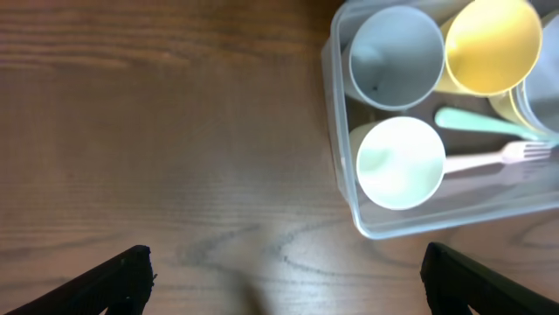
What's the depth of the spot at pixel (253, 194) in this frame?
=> Around 0.321 meters.
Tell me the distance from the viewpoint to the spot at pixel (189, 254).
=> Around 0.328 meters.
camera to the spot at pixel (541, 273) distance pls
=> Around 0.363 meters.
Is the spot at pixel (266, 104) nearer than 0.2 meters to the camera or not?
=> No.
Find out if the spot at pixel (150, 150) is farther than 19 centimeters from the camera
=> Yes.
